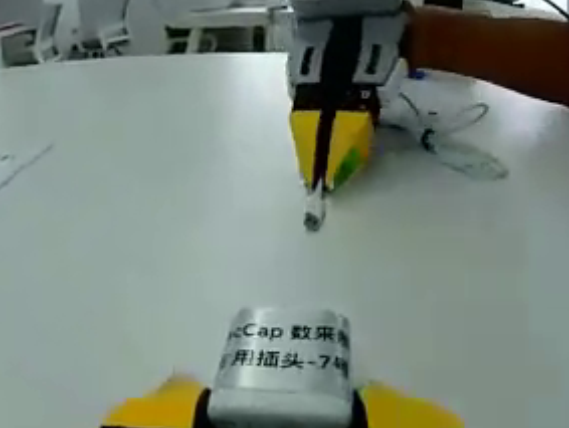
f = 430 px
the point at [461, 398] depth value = 13.5 centimetres
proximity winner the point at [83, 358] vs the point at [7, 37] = The point at [83, 358]
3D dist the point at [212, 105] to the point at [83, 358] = 33.1 centimetres
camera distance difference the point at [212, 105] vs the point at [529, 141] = 6.9 centimetres
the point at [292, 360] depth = 10.1 centimetres
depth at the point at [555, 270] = 19.5 centimetres
